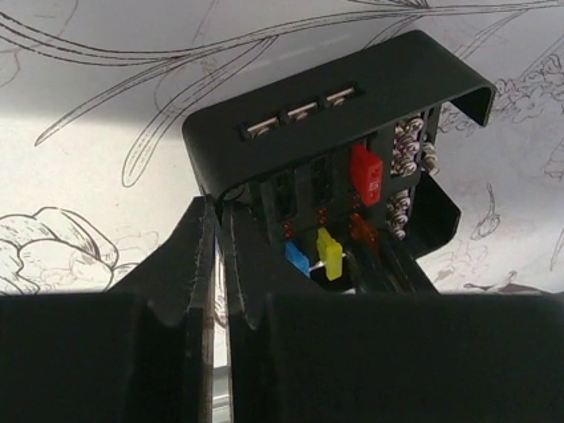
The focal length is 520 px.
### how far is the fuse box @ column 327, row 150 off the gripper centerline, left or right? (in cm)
3.4 cm right

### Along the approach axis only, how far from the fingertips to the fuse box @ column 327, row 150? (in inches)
0.3 in

